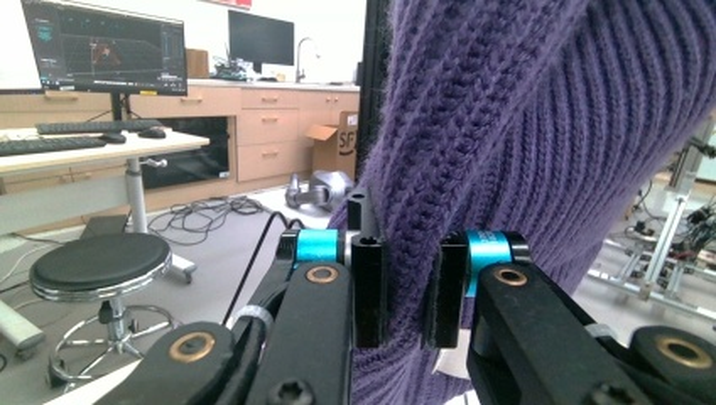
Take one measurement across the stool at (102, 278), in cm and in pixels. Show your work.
True span ≈ 38.0 cm
Endpoints: (94, 236), (117, 354)
Span in the image = √((117 - 94)² + (354 - 236)²) = 120 px
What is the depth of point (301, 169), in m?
3.272
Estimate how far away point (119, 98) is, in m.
1.630
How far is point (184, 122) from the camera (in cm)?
244.7
